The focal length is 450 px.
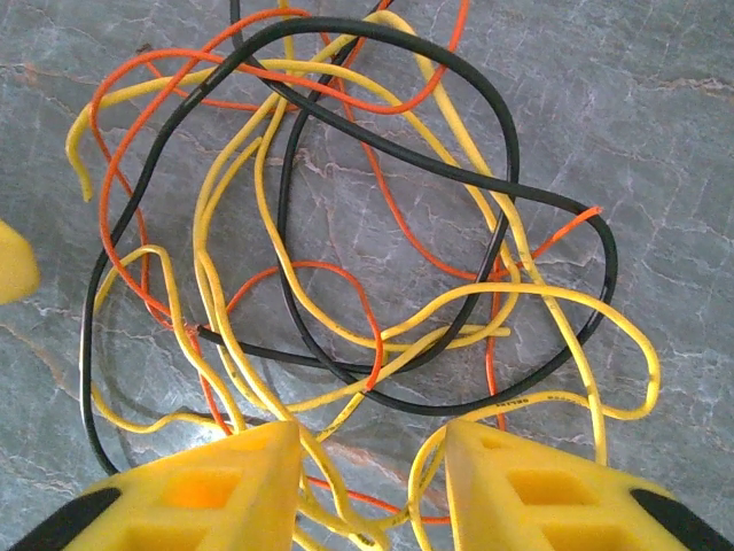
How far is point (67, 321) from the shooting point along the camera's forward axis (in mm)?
176

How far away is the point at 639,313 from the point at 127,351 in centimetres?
18.3

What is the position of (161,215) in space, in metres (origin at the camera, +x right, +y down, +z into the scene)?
(-0.081, -0.022, 0.171)

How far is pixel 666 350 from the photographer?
0.466 ft

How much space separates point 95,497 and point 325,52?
0.475ft

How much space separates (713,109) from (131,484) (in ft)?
0.602

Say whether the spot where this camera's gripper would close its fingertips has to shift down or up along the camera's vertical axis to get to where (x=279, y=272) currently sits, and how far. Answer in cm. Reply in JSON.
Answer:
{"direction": "up", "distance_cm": 3.5}

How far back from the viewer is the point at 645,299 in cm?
14.4

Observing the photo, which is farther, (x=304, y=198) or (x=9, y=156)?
(x=9, y=156)

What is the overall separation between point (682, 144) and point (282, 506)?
156 millimetres

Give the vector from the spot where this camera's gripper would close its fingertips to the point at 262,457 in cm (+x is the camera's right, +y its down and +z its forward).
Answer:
(-1.8, -0.5, -2.0)

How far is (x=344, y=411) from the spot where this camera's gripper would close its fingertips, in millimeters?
64

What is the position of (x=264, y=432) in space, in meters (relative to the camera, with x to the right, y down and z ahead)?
(-0.020, 0.030, 0.083)

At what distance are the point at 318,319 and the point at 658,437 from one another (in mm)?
117

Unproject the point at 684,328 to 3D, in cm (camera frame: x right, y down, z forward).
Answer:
(10.0, 1.8, 14.1)

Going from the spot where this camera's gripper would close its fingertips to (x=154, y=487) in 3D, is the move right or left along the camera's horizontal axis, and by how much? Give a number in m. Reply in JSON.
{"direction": "left", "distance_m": 0.032}

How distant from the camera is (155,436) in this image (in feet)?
0.554

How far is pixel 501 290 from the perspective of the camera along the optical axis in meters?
0.138

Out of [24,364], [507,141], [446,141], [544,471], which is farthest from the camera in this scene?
[24,364]

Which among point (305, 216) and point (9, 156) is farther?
point (9, 156)

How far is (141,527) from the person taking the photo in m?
0.058

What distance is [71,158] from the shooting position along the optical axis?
0.162 metres

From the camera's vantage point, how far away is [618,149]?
146mm

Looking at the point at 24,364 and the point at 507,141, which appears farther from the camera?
the point at 24,364

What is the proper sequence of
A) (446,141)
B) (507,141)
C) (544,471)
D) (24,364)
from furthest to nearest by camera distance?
(24,364)
(446,141)
(507,141)
(544,471)

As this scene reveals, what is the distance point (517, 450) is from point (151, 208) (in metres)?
0.156

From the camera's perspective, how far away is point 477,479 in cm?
6.8
